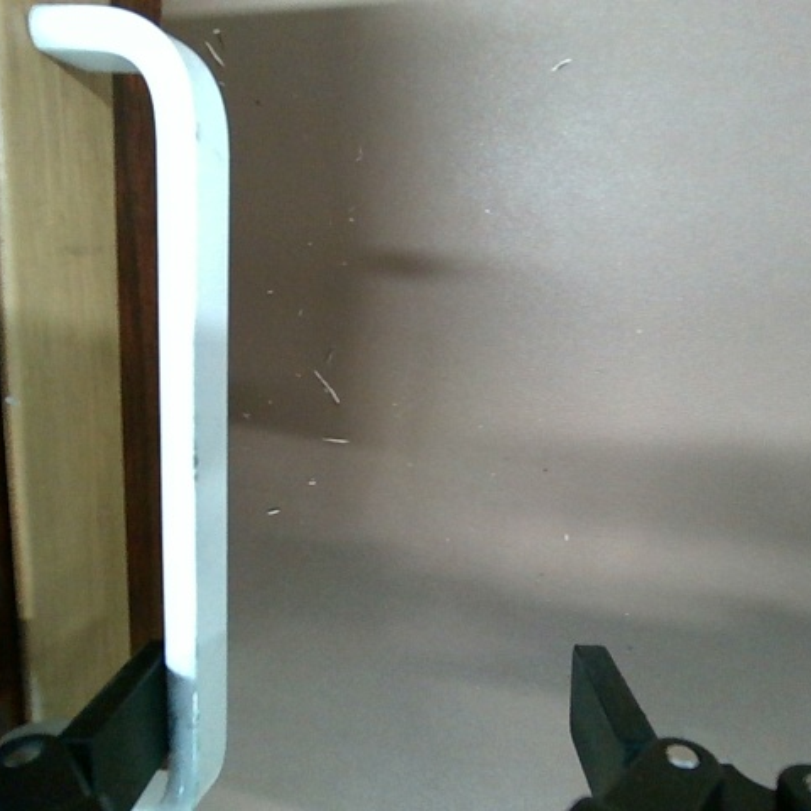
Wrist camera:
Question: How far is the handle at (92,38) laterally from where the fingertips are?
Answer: Left by 5.2 cm.

